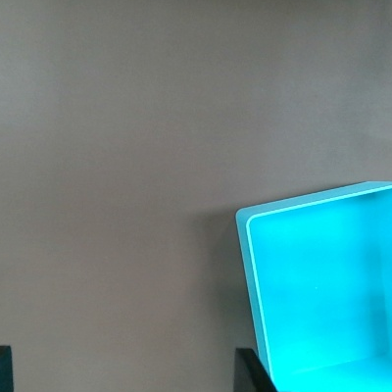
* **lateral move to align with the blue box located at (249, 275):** 6.2 inches to the right.
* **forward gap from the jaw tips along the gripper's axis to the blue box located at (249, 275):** 15.2 inches.
